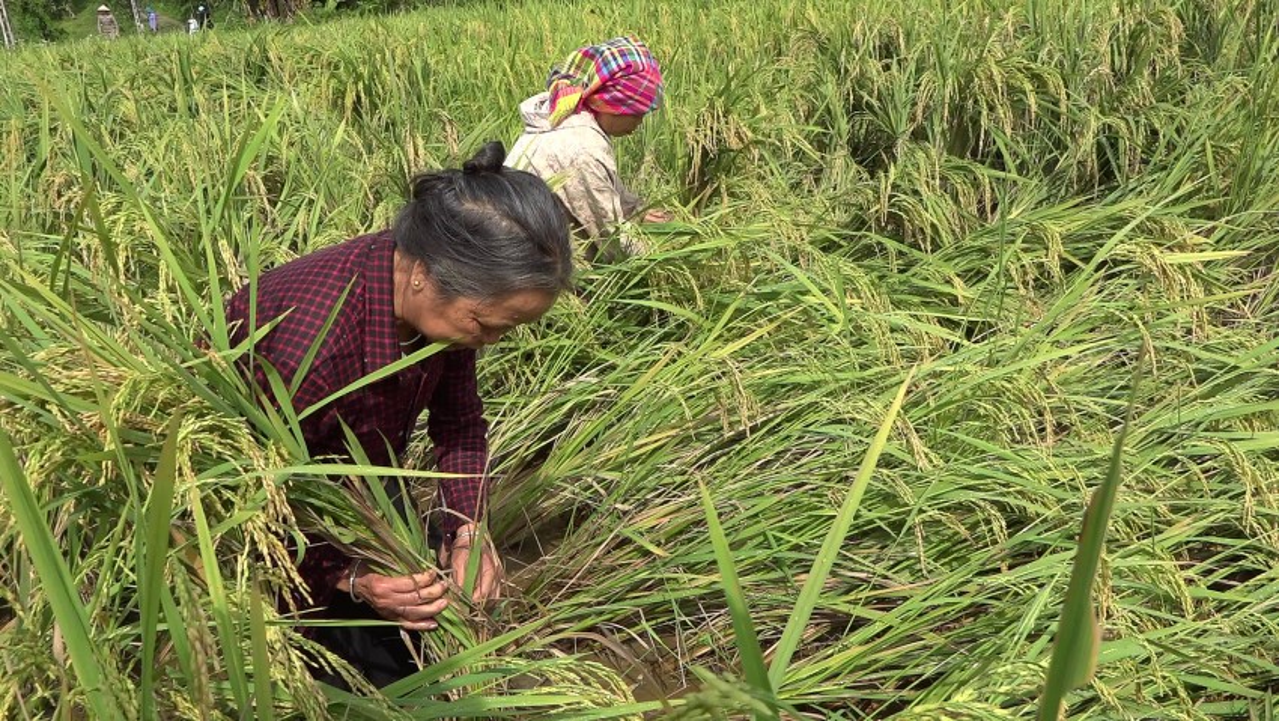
<question>Estimate depth: the woman in plaid shirt at (390, 315).
A. 170 cm
B. 320 cm</question>
<answer>A</answer>
<question>Of the dark trousers and the light tan long-sleeve shirt at (574, 166), which sits deeper in the scene?
A. the light tan long-sleeve shirt
B. the dark trousers</question>
<answer>A</answer>
<question>Compute the depth of the red plaid shirt at (357, 360) in camera coordinates.
A. 36 cm
B. 168 cm
C. 78 cm</question>
<answer>B</answer>
<question>What's the depth of the long green leaf at (832, 542) in this frame?
A. 421 cm
B. 281 cm
C. 188 cm
D. 126 cm</question>
<answer>D</answer>
<question>Give the 3D distance separating the light tan long-sleeve shirt at (574, 166) and the woman in plaid shirt at (390, 315).
A. 70 cm
B. 153 cm
C. 104 cm</question>
<answer>C</answer>
<question>The point at (562, 571) or the point at (65, 429): which one is farther away from the camera?
A. the point at (562, 571)
B. the point at (65, 429)</question>
<answer>A</answer>
<question>Could you work out the distance between the long green leaf at (832, 542) and the dark trousers at (364, 644)?
A. 169 cm
B. 82 cm</question>
<answer>B</answer>
